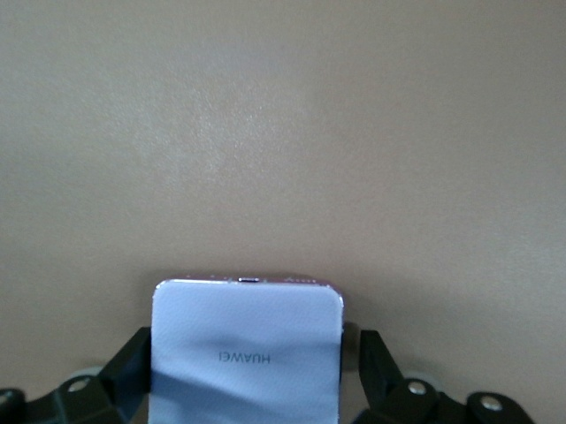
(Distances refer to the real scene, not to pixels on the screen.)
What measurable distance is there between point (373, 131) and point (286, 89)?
0.141 ft

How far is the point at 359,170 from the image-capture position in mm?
151

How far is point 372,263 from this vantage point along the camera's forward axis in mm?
150

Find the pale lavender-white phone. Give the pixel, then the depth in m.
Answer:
[247,349], 0.129 m

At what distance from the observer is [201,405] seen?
0.129 meters

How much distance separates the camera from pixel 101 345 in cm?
14.5

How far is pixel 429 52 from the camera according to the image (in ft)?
0.505

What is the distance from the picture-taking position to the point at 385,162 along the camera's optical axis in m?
0.152

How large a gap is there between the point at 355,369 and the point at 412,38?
5.92 inches

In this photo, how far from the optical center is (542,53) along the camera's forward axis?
15.6cm

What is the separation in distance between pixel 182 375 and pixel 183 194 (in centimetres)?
7.2

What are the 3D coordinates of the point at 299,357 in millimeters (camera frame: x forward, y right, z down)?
(129, 5, 55)

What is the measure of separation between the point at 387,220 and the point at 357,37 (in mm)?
83

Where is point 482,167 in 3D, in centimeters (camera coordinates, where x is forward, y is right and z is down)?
(15.4, 8.9, -2.1)

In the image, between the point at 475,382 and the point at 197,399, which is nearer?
the point at 197,399

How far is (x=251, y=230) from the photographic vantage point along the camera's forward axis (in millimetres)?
148

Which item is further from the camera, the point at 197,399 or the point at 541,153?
the point at 541,153
